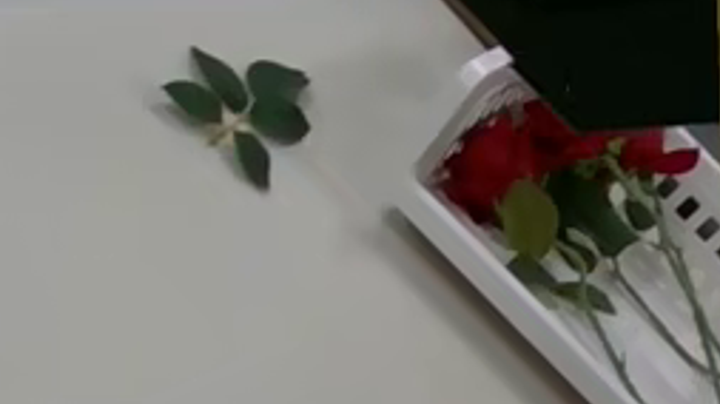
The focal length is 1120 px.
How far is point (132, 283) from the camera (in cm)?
59.4
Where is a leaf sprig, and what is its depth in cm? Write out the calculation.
Pixel: (231, 109)
Opposite edges: (191, 64), (296, 142)
Size in pixels = sqrt((296 - 191)**2 + (142 - 64)**2) = 131 px
Actual size ~ 8.6 cm
Distance from the camera = focal length * actual size / size in pixels = 1120 * 8.6 / 131 = 73.5 cm
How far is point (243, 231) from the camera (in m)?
0.68
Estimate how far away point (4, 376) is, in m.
0.51
